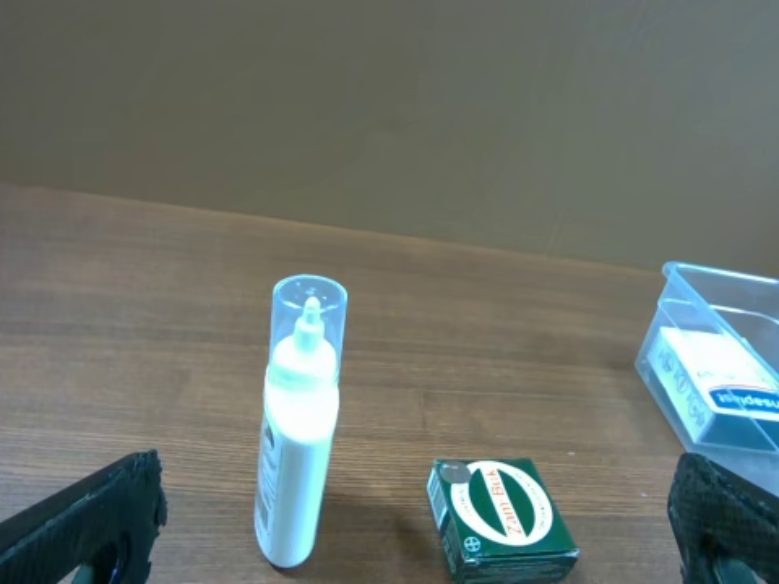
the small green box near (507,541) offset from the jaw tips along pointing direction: 4.3 inches
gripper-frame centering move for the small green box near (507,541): 1.7 inches right, 6.0 inches down
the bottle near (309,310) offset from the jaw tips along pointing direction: 3.9 inches
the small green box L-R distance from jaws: 1.7 inches right
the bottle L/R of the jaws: Left
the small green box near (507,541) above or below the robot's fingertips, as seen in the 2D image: Below
